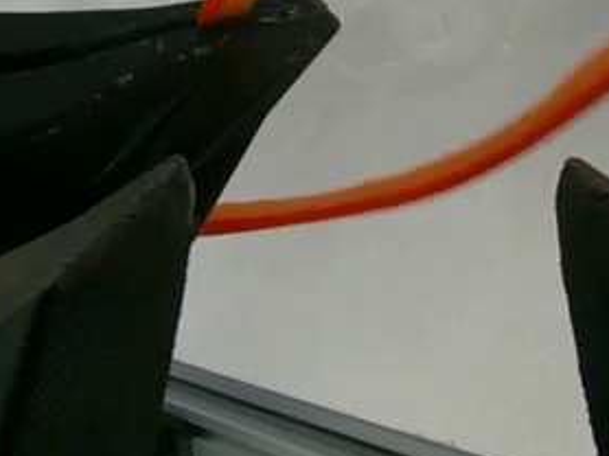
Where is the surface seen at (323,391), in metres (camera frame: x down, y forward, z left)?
(0.087, 0.484, -0.010)

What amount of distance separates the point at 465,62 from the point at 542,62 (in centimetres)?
4.0

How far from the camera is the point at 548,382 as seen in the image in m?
0.383

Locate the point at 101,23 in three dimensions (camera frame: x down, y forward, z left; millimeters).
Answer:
(-44, 184, 44)

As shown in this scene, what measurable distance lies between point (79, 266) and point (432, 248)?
12.38 inches

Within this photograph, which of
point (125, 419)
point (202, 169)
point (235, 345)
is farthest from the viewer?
point (235, 345)

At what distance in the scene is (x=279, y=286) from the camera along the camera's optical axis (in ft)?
1.636

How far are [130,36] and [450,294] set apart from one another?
264 mm

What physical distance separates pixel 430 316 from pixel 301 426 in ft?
0.400

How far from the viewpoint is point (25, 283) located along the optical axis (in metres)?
0.106

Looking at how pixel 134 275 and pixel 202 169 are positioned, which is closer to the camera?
pixel 134 275

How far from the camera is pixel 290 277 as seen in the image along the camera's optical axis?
492 mm

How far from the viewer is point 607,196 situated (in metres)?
0.141

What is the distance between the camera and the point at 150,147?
0.613ft

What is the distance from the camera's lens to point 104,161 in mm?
179

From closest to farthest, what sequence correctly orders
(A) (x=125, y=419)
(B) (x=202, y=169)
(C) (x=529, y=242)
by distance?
1. (A) (x=125, y=419)
2. (B) (x=202, y=169)
3. (C) (x=529, y=242)

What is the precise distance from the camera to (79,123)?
170 millimetres

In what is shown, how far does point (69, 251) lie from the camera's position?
0.119 metres

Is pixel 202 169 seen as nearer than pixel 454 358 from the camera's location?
Yes

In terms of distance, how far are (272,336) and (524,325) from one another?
0.169 m

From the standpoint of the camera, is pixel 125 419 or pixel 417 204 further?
pixel 417 204

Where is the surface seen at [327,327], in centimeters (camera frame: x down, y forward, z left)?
(5.2, 47.5, -1.2)
